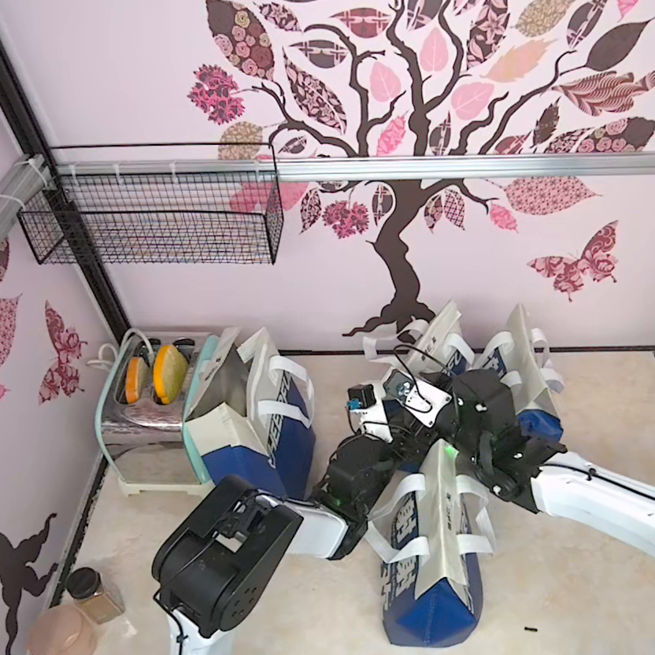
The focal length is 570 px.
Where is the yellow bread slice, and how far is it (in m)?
(170, 365), 0.949 m
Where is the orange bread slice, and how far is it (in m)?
(137, 375), 0.927 m
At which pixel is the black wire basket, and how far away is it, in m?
(115, 205), 0.961 m
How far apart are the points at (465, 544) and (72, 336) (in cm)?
80.9
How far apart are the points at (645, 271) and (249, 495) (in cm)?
92.2
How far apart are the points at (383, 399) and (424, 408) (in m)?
0.096
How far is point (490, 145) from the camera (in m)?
0.938
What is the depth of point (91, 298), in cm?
111.0
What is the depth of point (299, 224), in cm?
105.3
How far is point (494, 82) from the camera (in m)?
0.860
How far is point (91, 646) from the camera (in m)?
0.841
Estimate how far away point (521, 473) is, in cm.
63.7
